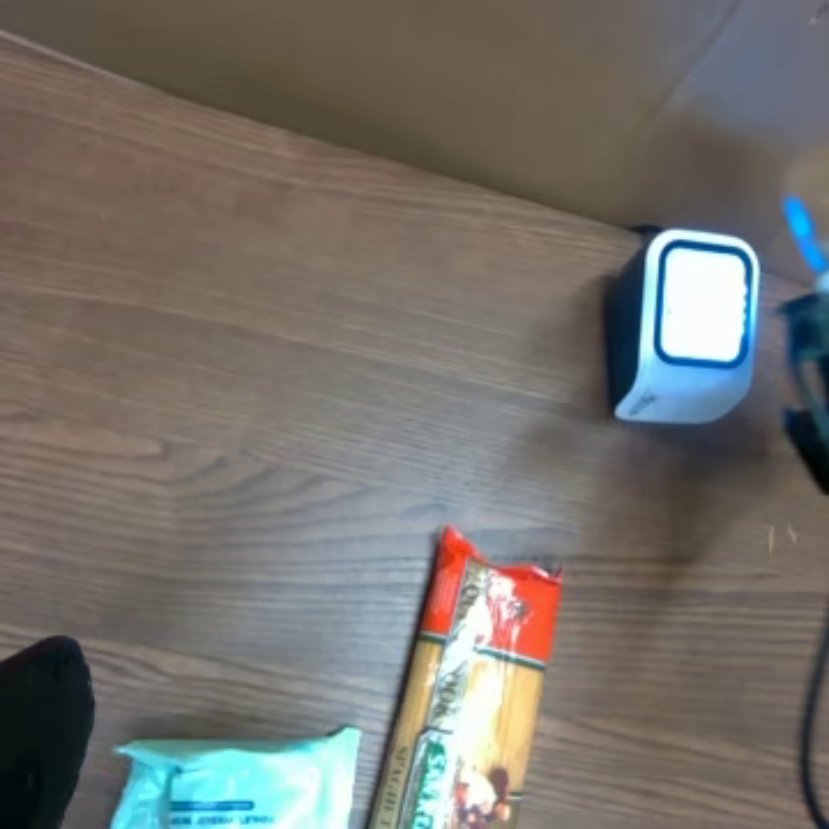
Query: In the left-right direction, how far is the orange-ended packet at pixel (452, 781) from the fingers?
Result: 1.3cm left, roughly.
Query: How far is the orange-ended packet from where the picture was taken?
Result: About 42.8cm from the camera.
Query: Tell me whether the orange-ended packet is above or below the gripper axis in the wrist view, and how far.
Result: Offset is 30.5cm down.
